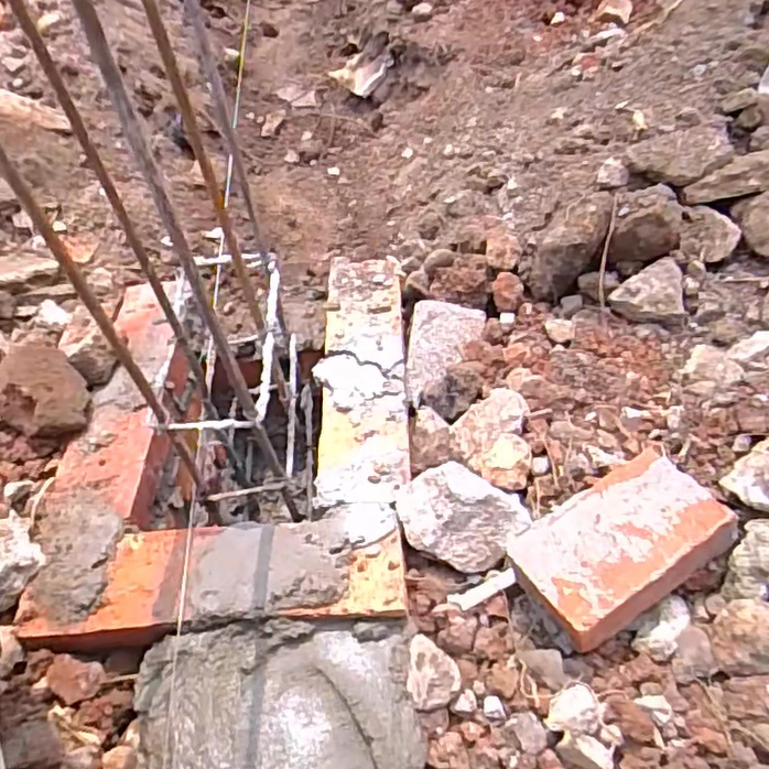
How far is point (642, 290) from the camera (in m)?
0.609
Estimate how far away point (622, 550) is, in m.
0.425
